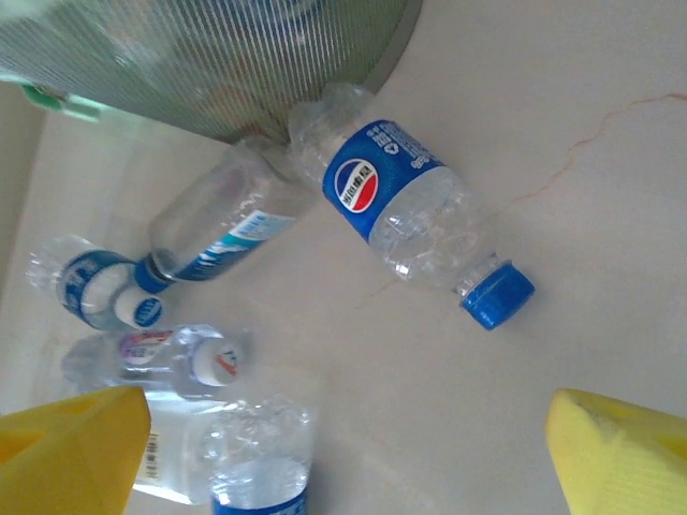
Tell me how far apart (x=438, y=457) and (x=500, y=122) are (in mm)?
187

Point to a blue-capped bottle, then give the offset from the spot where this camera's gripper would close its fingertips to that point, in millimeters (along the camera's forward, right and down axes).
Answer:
(412, 203), offset (100, 31, -59)

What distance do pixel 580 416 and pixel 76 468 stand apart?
9.3 cm

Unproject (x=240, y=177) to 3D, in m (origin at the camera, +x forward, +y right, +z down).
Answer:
(0.260, -0.062, -0.049)

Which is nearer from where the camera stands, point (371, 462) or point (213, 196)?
point (371, 462)

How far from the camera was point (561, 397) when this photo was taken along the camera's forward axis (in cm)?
8.8

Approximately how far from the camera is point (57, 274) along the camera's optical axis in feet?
1.174

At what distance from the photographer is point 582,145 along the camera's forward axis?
0.207m

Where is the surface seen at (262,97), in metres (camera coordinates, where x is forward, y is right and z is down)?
(0.238, -0.045, -0.091)

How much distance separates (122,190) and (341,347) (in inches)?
12.00

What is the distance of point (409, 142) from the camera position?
0.210 metres

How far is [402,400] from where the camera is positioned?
245mm

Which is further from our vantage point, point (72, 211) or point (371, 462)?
point (72, 211)

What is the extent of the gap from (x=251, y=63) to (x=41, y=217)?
46.6 cm

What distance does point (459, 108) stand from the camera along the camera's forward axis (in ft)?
0.796

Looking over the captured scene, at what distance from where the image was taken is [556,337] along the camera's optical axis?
8.07 inches

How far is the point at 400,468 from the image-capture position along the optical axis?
0.241m

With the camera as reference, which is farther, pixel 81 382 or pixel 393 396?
pixel 81 382
